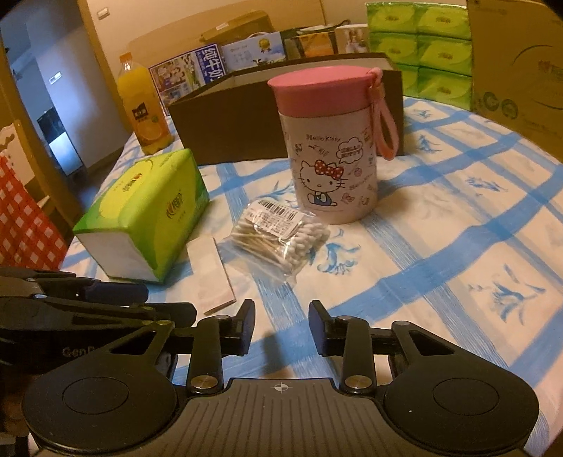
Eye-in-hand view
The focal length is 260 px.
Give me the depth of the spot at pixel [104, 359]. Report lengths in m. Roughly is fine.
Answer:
0.06 m from the camera.
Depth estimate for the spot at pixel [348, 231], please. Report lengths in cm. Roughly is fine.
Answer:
24 cm, roughly.
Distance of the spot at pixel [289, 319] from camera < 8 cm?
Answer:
No
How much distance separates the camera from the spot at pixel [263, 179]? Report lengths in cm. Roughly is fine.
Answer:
It's about 34 cm away.
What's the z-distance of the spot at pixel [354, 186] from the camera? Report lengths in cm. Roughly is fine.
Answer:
The camera is 22 cm from the spot at pixel [354, 186].
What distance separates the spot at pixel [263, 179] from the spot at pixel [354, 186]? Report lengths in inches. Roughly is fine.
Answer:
About 6 in, straight-line.
